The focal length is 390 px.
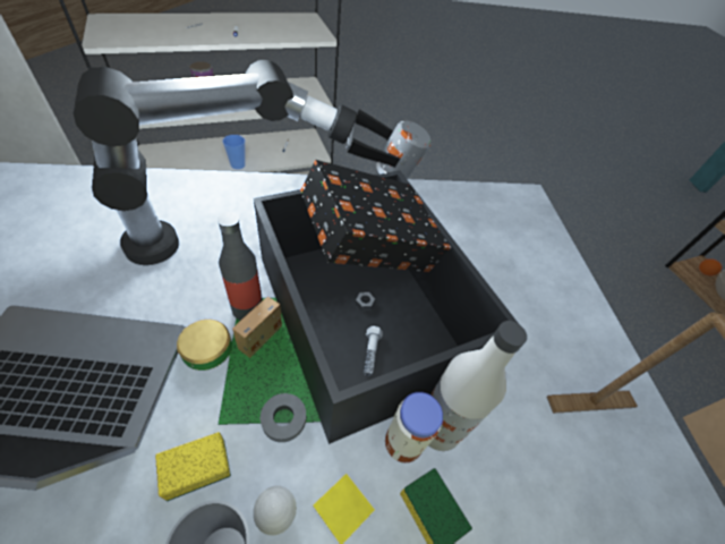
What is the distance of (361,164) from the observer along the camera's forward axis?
208.6cm

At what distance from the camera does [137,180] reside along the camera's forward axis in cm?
64.5

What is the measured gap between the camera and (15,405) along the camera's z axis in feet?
1.905

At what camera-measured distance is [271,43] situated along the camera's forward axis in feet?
4.045

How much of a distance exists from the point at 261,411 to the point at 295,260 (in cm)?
33.2

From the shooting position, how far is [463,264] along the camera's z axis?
0.649 meters

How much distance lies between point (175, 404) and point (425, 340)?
442 millimetres

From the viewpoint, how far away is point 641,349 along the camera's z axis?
4.948 ft

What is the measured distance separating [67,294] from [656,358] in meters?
0.987

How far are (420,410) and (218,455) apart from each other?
11.44 inches

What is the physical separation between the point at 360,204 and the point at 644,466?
62.6cm

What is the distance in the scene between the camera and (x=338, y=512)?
21.33 inches

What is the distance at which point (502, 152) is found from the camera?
2.312 metres

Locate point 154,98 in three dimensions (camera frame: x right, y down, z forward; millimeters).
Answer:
(-323, -270, 602)

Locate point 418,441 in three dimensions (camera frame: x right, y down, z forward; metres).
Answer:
(0.073, 0.221, 0.507)

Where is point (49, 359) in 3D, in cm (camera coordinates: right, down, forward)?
(-50.7, 14.2, 62.8)

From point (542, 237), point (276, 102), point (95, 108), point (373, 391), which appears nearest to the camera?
point (373, 391)

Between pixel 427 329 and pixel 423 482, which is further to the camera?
pixel 427 329

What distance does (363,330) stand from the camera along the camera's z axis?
28.97 inches

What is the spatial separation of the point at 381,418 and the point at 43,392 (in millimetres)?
522

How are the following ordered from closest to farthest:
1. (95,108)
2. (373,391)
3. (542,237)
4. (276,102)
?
(373,391) → (95,108) → (276,102) → (542,237)

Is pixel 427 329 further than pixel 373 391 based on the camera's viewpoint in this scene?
Yes

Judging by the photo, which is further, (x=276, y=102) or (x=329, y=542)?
(x=276, y=102)
